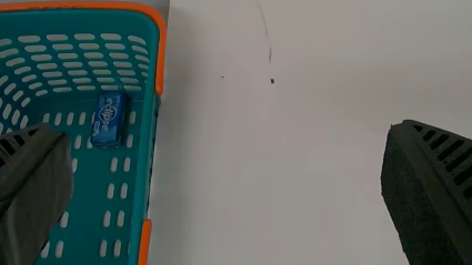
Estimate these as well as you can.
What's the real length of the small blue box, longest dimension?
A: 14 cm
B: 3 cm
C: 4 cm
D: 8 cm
D

